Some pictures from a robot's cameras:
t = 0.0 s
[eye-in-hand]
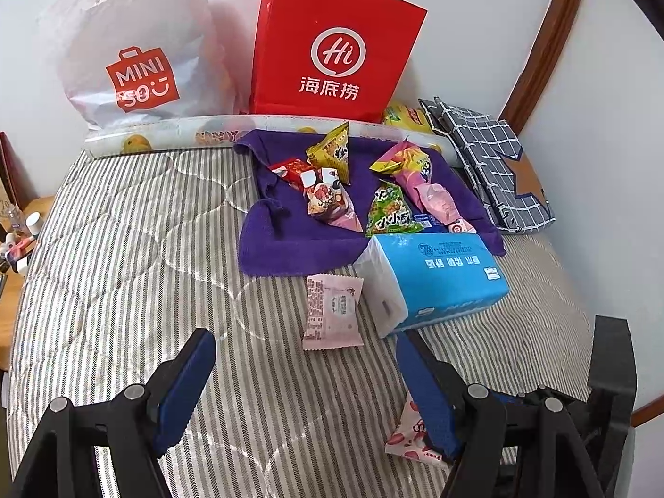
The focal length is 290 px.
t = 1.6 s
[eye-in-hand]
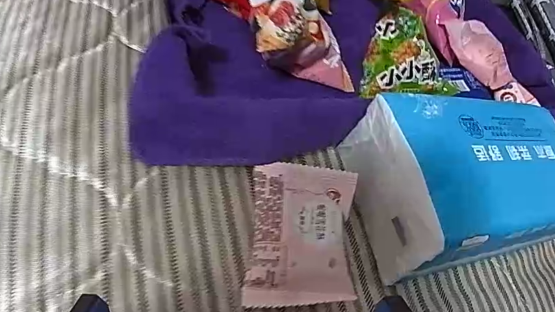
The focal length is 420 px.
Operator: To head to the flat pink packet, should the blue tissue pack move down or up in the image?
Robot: Down
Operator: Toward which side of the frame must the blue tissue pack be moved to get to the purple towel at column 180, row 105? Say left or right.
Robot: Left
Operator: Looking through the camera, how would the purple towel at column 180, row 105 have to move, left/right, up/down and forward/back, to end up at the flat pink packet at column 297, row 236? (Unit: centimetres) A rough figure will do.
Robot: 6cm right, 6cm down, 0cm back
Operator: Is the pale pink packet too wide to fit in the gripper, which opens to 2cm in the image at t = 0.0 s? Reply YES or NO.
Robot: YES
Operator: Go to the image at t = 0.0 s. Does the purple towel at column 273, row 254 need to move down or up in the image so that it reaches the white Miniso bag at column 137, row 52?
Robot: Up
